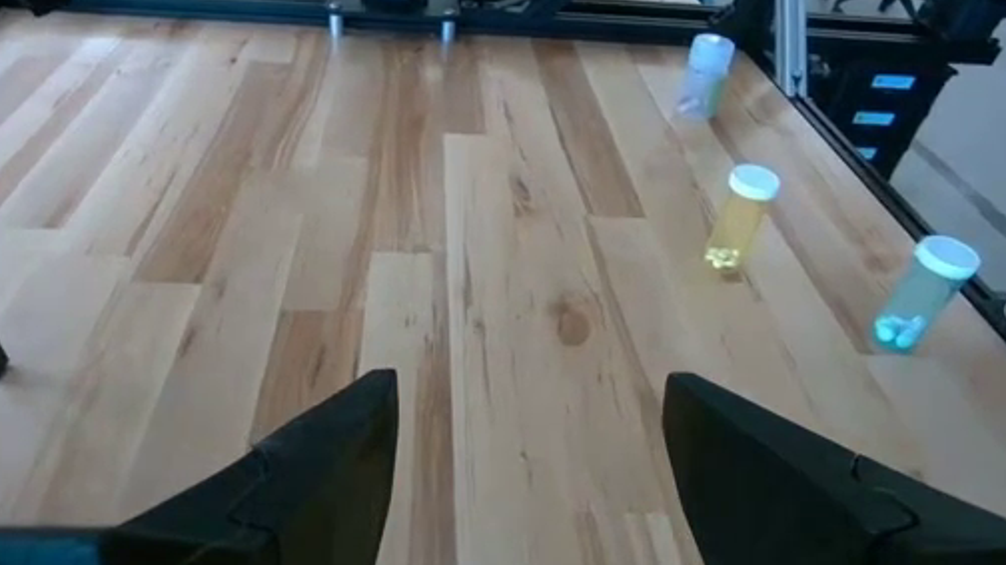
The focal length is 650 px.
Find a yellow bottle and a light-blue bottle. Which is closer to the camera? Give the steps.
Yellow bottle: pixel (743, 220), depth ≈ 37.0 cm
Light-blue bottle: pixel (917, 294), depth ≈ 33.4 cm
Compare the depths: 33.4 < 37.0
Answer: light-blue bottle
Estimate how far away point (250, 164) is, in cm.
43.8
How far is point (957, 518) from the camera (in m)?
0.06
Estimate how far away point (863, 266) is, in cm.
40.8
